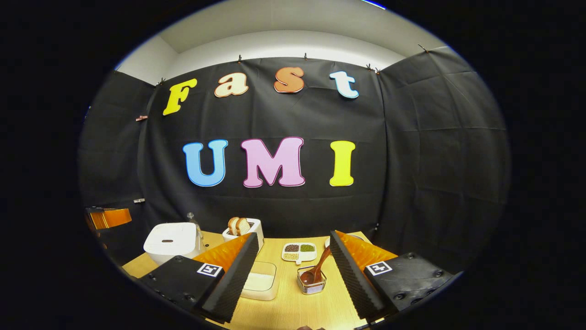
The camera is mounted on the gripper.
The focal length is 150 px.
> What depth does the camera see point x=327, y=237 at (centimeters)? Digits only.
73.8
> how far between point x=409, y=123 and point x=340, y=165
Report lengths in centimeters. Digits only.
61.2
> Let me check the distance from point x=417, y=134 to point x=386, y=203. Report lengths in centimeters. Digits only.
59.9
> Tell me the distance between point x=327, y=237 and point x=243, y=75. Report lengths in centimeters. Digits only.
132.6
> Does point x=409, y=123 fall at a range of less than 44 cm from the camera? Answer yes or no.
no
> Do you think point x=386, y=203 or point x=417, y=134 is closer to the camera?
point x=417, y=134
> How far from the camera would you say point x=243, y=75 is (centimeters)? Digits only.
81.3
> Looking at this photo, what's the depth of point x=240, y=91 (centimeters)? Digits only.
82.1
